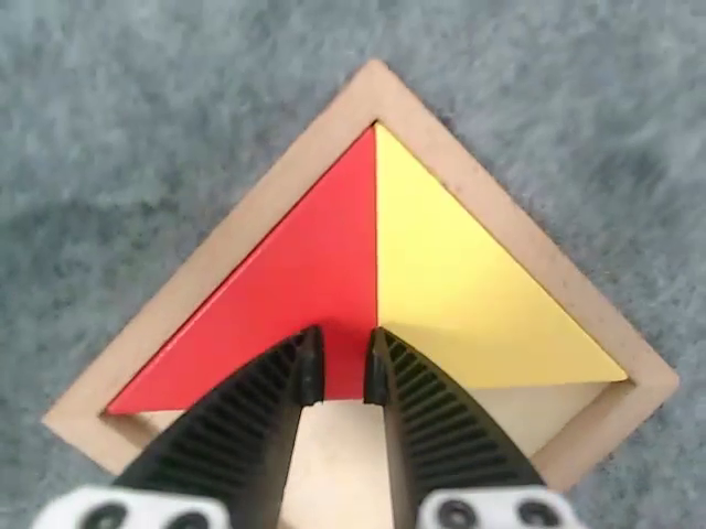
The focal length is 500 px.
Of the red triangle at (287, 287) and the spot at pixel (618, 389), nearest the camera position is the red triangle at (287, 287).
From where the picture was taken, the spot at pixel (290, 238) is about 11.9cm away.
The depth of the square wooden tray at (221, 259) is 12.0cm.
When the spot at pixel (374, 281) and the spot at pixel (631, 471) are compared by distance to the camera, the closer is the spot at pixel (374, 281).
